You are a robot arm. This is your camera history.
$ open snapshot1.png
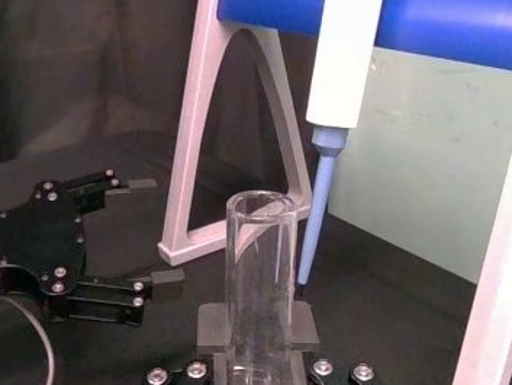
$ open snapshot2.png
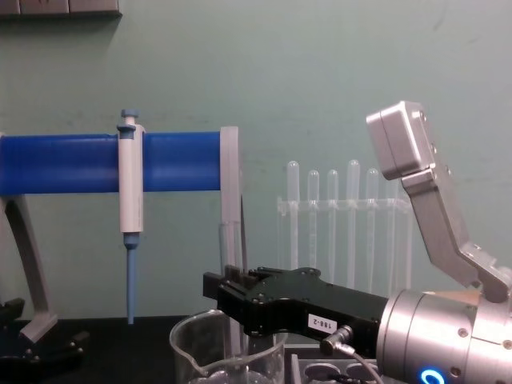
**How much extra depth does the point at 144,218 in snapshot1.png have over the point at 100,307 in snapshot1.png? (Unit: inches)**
~10.4 in

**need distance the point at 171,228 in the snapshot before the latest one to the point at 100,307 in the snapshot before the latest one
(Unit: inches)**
~7.5 in

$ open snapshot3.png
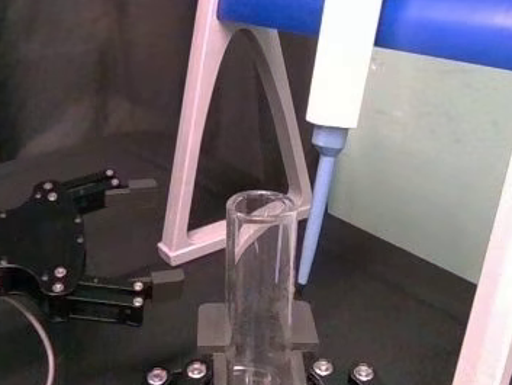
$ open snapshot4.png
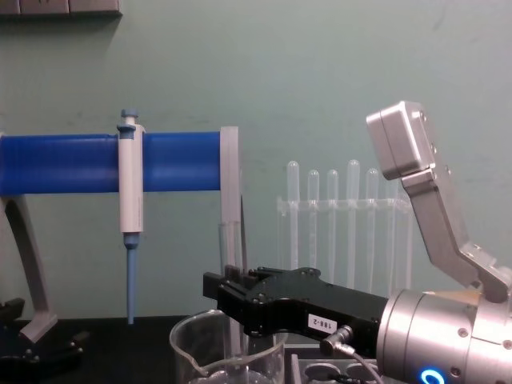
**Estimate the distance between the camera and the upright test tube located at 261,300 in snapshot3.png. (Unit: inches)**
~5.6 in

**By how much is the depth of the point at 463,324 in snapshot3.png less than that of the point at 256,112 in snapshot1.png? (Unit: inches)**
18.3 in

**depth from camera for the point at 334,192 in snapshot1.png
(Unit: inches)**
~39.9 in

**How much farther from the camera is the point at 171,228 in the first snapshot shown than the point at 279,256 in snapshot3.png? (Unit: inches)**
14.2 in

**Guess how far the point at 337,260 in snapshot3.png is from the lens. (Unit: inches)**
~20.0 in

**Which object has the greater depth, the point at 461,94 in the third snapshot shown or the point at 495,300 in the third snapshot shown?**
the point at 461,94 in the third snapshot shown

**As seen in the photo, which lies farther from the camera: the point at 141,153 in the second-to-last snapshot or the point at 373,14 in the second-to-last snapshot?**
the point at 141,153 in the second-to-last snapshot

